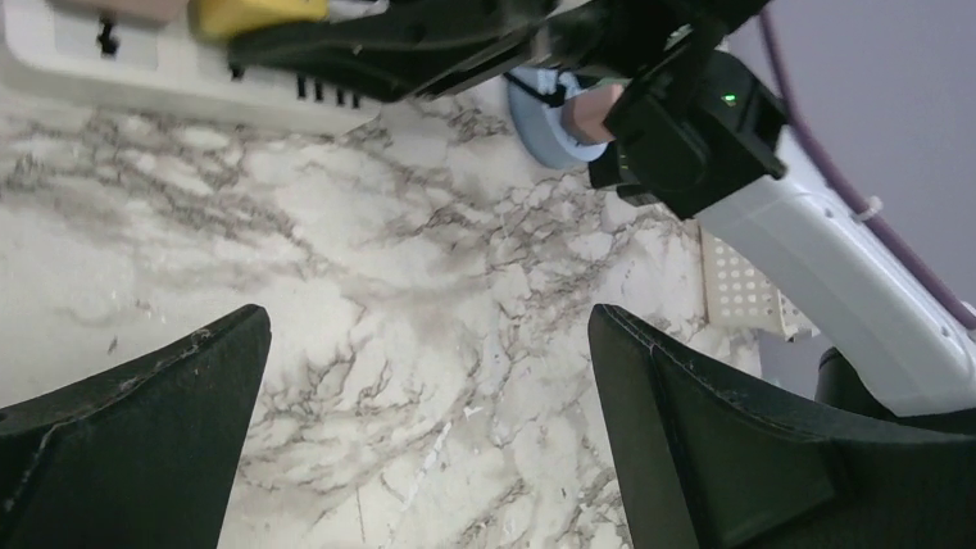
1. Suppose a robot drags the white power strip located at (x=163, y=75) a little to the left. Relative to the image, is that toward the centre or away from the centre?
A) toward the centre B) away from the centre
B
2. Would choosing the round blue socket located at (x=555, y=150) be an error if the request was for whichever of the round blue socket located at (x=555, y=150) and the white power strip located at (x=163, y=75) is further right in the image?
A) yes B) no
B
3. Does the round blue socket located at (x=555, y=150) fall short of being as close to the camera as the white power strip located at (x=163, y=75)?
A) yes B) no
A
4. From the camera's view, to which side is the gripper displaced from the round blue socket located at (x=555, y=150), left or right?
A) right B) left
B
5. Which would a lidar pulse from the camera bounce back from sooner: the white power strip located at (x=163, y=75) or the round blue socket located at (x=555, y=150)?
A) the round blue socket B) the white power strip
B
